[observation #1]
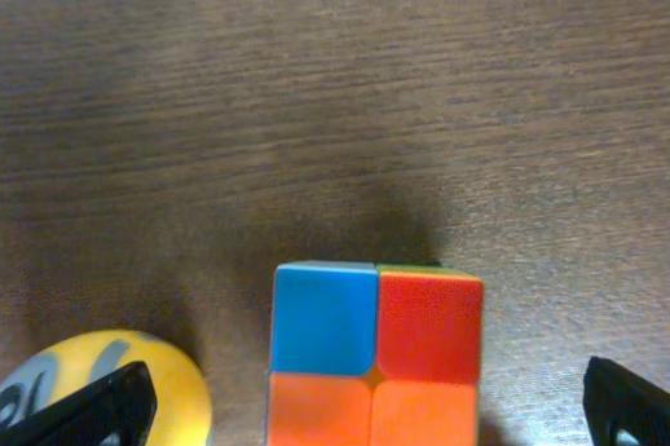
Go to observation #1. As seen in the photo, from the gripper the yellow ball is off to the left.
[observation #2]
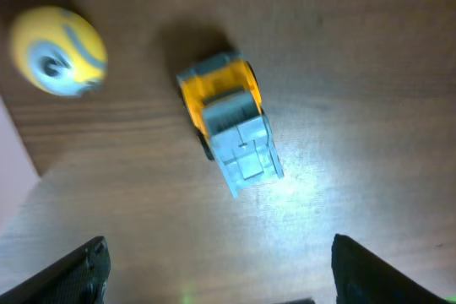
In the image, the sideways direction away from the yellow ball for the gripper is right.
